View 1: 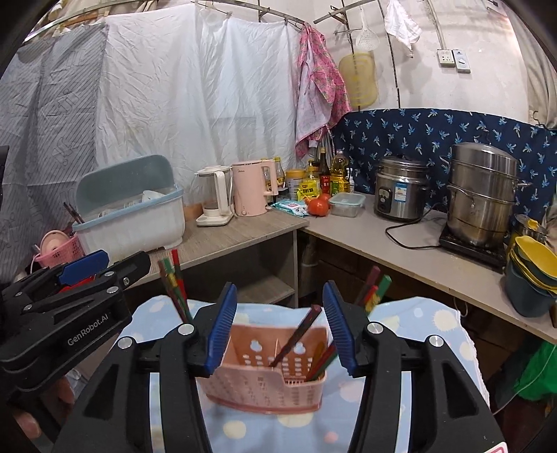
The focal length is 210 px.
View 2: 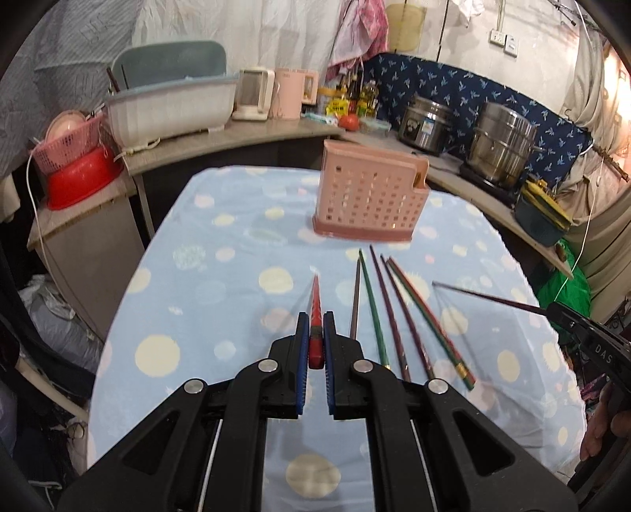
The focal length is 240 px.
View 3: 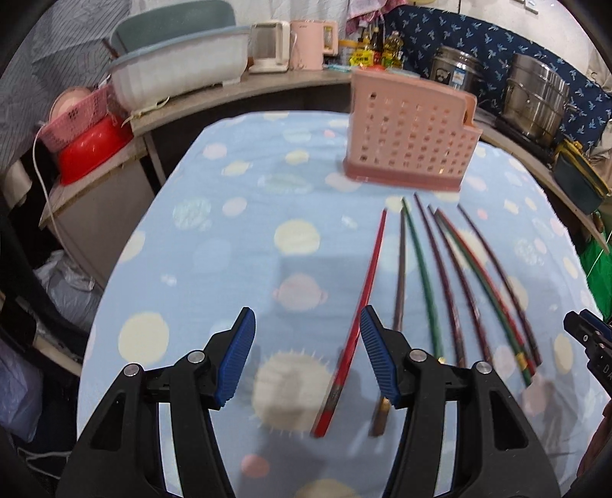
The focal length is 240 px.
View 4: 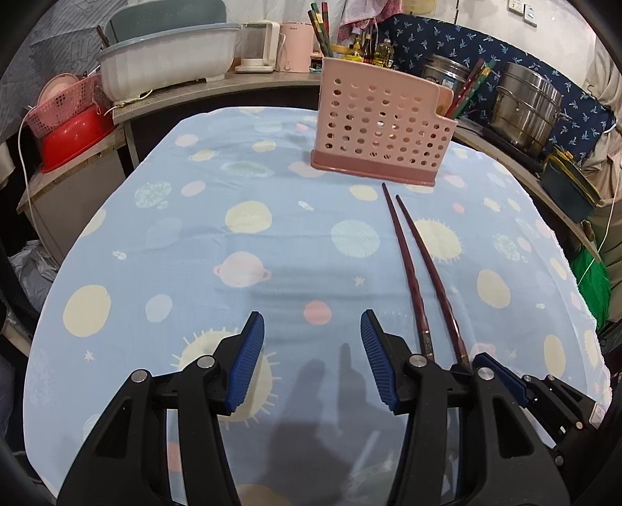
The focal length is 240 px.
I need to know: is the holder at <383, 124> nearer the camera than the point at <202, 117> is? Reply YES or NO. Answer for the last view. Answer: YES.
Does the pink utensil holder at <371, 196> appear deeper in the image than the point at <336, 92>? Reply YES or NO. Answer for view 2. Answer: NO.
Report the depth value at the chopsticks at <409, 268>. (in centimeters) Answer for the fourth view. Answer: 19.9
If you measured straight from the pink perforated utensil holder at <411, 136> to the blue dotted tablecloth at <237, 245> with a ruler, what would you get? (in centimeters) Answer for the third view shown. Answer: 24.4
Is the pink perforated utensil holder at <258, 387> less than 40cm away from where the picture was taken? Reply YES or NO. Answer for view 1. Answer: YES.
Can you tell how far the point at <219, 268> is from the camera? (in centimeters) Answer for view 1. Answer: 115.7
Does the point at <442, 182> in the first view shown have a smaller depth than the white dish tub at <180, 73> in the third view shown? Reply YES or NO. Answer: NO.
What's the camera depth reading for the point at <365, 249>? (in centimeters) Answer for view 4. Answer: 21.4
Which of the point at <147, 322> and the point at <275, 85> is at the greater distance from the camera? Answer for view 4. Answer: point at <275, 85>
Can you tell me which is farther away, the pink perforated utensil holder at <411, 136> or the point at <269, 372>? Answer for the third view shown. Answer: pink perforated utensil holder at <411, 136>
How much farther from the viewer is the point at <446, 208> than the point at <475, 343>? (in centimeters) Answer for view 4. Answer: 12.4
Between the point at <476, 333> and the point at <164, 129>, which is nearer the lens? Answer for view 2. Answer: point at <476, 333>
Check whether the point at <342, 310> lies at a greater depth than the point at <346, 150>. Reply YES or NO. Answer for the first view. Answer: NO.
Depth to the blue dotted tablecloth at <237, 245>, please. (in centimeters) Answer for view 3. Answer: 23.2
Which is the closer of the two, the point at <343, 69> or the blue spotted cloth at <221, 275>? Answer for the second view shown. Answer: blue spotted cloth at <221, 275>
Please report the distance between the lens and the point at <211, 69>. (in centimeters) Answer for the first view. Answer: 77.1
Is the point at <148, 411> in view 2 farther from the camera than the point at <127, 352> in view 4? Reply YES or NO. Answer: YES.
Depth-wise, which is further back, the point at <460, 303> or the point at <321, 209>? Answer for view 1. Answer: point at <321, 209>
